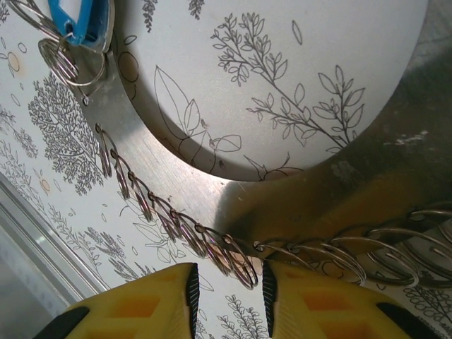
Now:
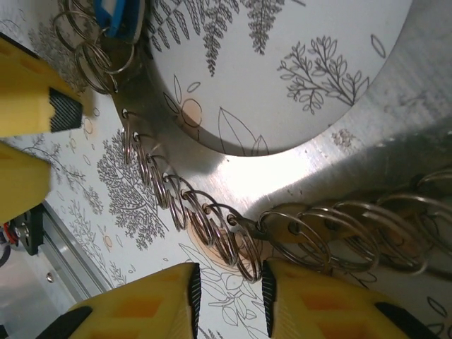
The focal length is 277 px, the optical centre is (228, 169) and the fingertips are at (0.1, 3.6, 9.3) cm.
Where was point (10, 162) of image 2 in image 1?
out of view
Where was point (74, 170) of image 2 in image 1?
[1, 109]
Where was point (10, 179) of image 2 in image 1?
out of view
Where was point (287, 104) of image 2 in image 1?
[217, 73]
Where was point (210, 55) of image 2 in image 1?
[147, 9]
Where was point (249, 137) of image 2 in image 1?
[183, 99]
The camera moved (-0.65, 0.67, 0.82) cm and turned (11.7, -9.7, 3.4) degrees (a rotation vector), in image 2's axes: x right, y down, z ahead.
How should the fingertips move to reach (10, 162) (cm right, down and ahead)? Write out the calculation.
Match in image 1: out of view, so can't triangulate
Depth: about 8.1 cm
Right of the camera = (x - centre x) * depth / focal length = (10 - 228) * 8.1 / 277 = -6.4 cm
Down from the camera = (y - centre y) * depth / focal length = (162 - 169) * 8.1 / 277 = -0.2 cm
From the fingertips = (right, down, depth) - fingertips = (-6.4, -0.2, 8.1) - (0.1, 3.6, 9.3) = (-6.5, -3.8, -1.2) cm
Would closing now pinch that exact spot? no
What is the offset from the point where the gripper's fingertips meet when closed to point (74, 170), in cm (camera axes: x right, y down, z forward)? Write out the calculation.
Match in image 1: (1, 109)
Lens distortion: small
With the camera's turn undone = (1, 109) rotated by (-11.7, 9.7, -3.4) degrees = (72, 180)
Parallax in y = 180 - 170 = 10 px
Pixels from centre = 180 - 169 = 11 px
Depth = (focal length * move down - pixels from centre * move ahead) / parallax = (277 * 0.67 - 11 * 0.82) / 10 = (185.59 - 9.02) / 10 = 176.57 / 10 = 17.7 cm
Right of the camera = (x - centre x) * depth / focal length = (74 - 228) * 17.7 / 277 = -9.8 cm
Down from the camera = (y - centre y) * depth / focal length = (170 - 169) * 17.7 / 277 = 0.1 cm
From the fingertips = (right, down, depth) - fingertips = (-9.8, 0.1, 17.7) - (0.1, 3.6, 9.3) = (-9.9, -3.5, 8.4) cm
Would closing now pinch that exact spot? no
